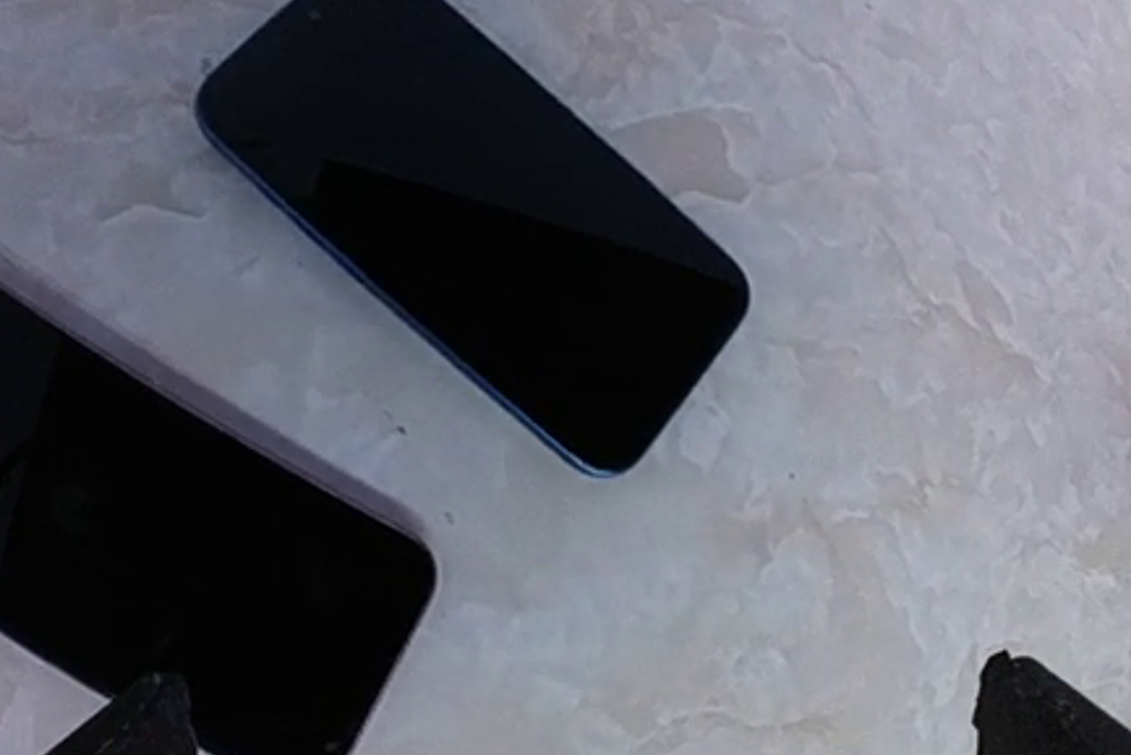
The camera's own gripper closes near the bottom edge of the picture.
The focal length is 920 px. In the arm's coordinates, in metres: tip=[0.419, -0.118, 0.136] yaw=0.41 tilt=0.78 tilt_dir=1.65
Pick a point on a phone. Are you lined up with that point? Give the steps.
Phone: at (97, 521)
Spot straight below the gripper: (426, 623)
Offset right in the picture ≈ -0.078 m
Offset up in the picture ≈ 0.022 m
Picture right, in the arm's axes = (cos(yaw), sin(yaw)) = (cos(0.41), sin(0.41)) = (0.917, 0.399)
Picture up, in the arm's axes = (-sin(yaw), cos(yaw)) = (-0.399, 0.917)
Move = offset right × picture right + offset up × picture up = -0.078 × (0.917, 0.399) + 0.022 × (-0.399, 0.917) = (-0.080, -0.011) m
Target = tip + move = (0.419, -0.118) + (-0.080, -0.011) = (0.339, -0.129) m
Distance to move = √((-0.080)² + (-0.011)²) = 0.081 m
Lined up (within 0.02 m)? 0.081 ≥ 0.02, so no
